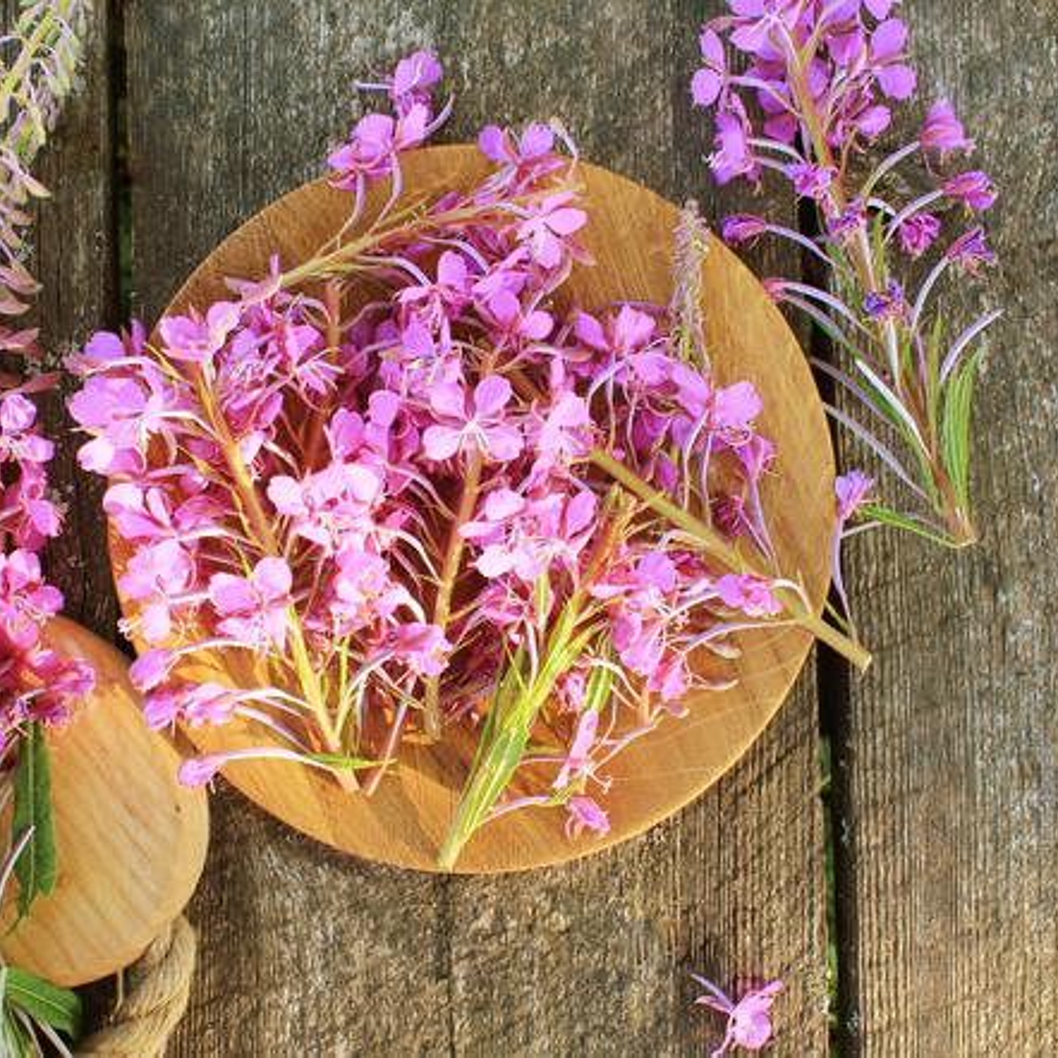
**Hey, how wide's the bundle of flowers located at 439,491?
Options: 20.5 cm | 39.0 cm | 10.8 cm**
20.5 cm

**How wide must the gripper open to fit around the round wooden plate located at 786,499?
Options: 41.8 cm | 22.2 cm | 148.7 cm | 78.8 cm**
22.2 cm

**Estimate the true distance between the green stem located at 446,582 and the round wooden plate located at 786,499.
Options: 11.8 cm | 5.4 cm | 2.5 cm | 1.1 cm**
11.8 cm

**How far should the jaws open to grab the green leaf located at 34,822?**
1.2 cm

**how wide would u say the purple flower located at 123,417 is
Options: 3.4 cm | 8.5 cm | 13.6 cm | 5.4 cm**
3.4 cm

